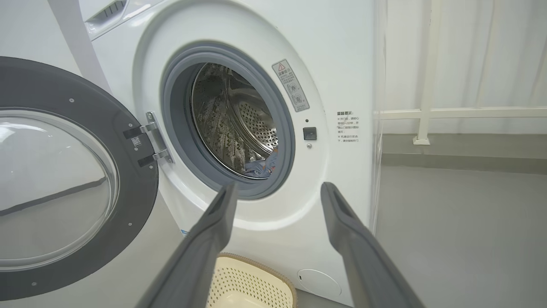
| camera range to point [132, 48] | 397 mm |
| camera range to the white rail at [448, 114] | 873 mm |
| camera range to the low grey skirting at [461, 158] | 858 mm |
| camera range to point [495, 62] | 768 mm |
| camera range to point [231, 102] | 732 mm |
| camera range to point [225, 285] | 561 mm |
